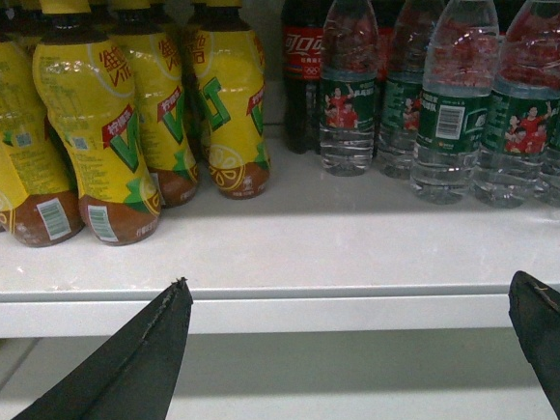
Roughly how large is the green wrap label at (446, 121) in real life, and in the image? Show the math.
Real size ~ 6.0 cm
Edges: (420, 118), (483, 126)
Size in pixels = sqrt((483 - 420)**2 + (126 - 118)**2) = 64 px
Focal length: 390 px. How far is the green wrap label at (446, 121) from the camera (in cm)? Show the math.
Depth = focal length * real size / size in pixels = 390 * 6.0 / 64 = 36.6 cm
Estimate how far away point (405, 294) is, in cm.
31.1
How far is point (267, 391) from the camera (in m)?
0.504
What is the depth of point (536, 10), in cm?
32.6
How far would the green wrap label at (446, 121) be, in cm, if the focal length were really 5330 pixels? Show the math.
Depth = focal length * real size / size in pixels = 5330 * 6.0 / 64 = 499.7 cm
